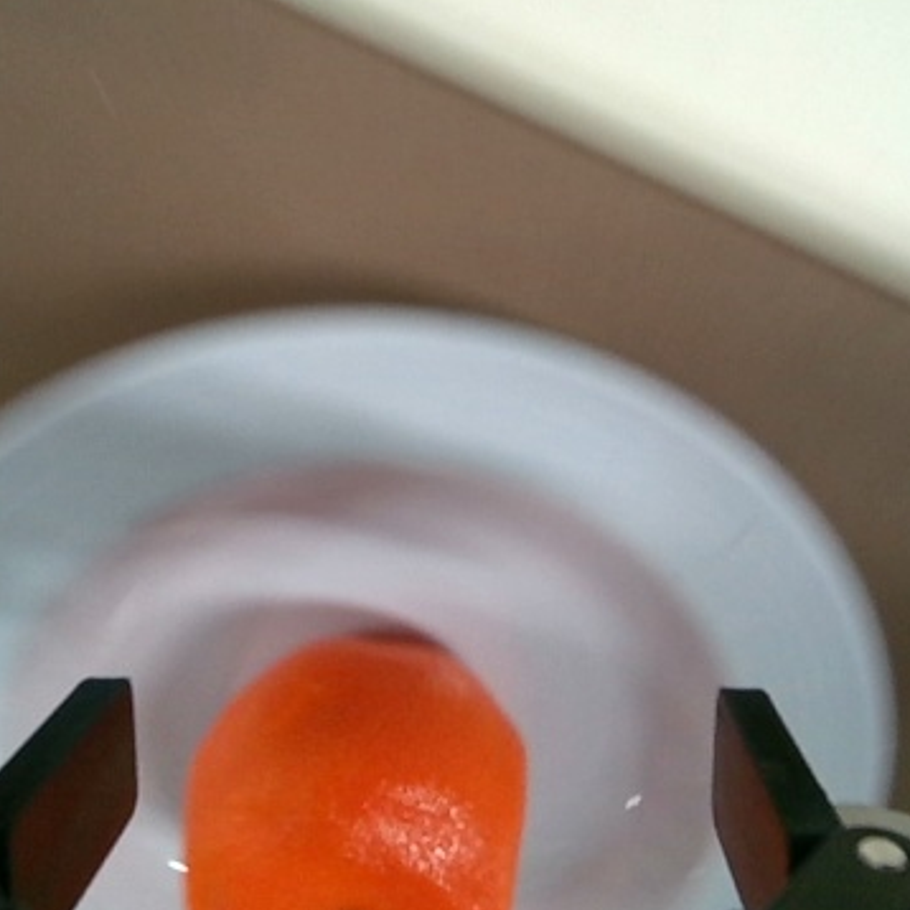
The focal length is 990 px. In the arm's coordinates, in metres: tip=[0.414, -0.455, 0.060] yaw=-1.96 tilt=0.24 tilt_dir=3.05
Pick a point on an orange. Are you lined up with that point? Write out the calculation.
Orange: pixel (359, 801)
Spot straight below the gripper: (423, 581)
Gap right in the picture ≈ -0.013 m
Gap up in the picture ≈ -0.015 m
Picture right, in the arm's axes = (cos(yaw), sin(yaw)) = (cos(-1.96), sin(-1.96)) = (-0.379, -0.925)
Picture up, in the arm's axes = (-sin(yaw), cos(yaw)) = (0.925, -0.379)
Move = gap right · picture right + gap up · picture up = -0.013 · (-0.379, -0.925) + (-0.015) · (0.925, -0.379) = (-0.009, 0.018) m
New position = tip + move = (0.414, -0.455) + (-0.009, 0.018) = (0.405, -0.437) m
Distance to move = √((-0.009)² + 0.018²) = 0.02012 m
Lined up (within 0.02 m)? 0.02012 ≥ 0.02, so no
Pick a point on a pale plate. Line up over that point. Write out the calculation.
Pale plate: pixel (735, 585)
Spot straight below the gripper: (423, 581)
Gap right in the picture ≈ 0.068 m
Gap up in the picture ≈ -0.001 m
Picture right, in the arm's axes = (cos(yaw), sin(yaw)) = (cos(-1.96), sin(-1.96)) = (-0.379, -0.925)
Picture up, in the arm's axes = (-sin(yaw), cos(yaw)) = (0.925, -0.379)
Move = gap right · picture right + gap up · picture up = 0.068 · (-0.379, -0.925) + (-0.001) · (0.925, -0.379) = (-0.027, -0.063) m
New position = tip + move = (0.414, -0.455) + (-0.027, -0.063) = (0.387, -0.518) m
Distance to move = √((-0.027)² + (-0.063)²) = 0.069 m
Lined up already (within 0.02 m)? 0.069 ≥ 0.02, so no
